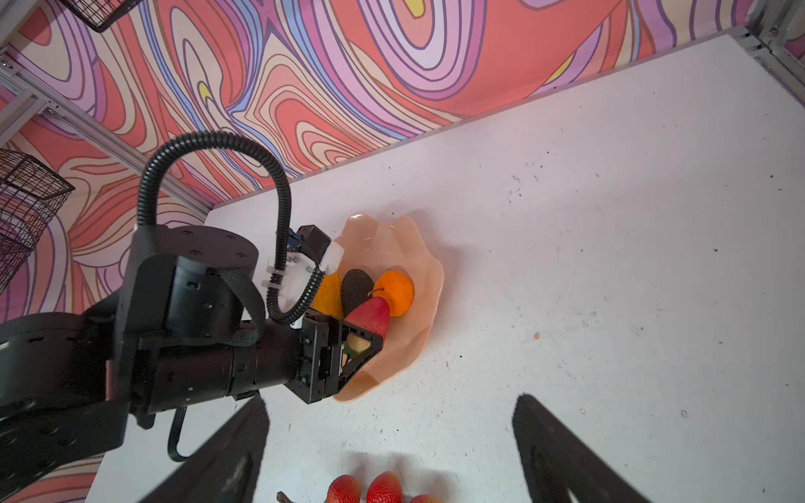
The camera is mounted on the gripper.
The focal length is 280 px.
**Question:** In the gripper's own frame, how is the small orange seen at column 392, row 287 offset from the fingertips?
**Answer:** 0.010 meters to the right, 0.126 meters down, 0.256 meters forward

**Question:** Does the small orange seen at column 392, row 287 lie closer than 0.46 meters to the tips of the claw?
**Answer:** Yes

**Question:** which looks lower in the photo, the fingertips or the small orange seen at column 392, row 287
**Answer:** The fingertips

